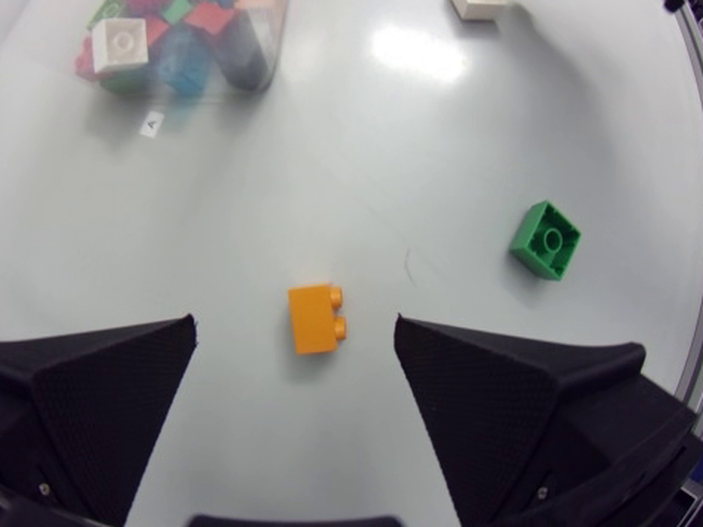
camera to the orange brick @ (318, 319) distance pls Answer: The camera sees the orange brick @ (318, 319) at a depth of 15.4 centimeters.
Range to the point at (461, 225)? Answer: The point at (461, 225) sits 18.5 centimeters from the camera.
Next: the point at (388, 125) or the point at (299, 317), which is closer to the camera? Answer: In this photo, of the point at (388, 125) and the point at (299, 317), the one closer to the camera is the point at (299, 317).
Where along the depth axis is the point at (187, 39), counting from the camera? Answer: The point at (187, 39) sits 12.9 centimeters from the camera.
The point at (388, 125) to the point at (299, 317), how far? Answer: distance from the point at (388, 125) to the point at (299, 317) is roughly 11.9 centimeters
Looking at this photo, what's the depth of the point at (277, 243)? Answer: In camera coordinates, the point at (277, 243) has a depth of 18.4 centimeters.
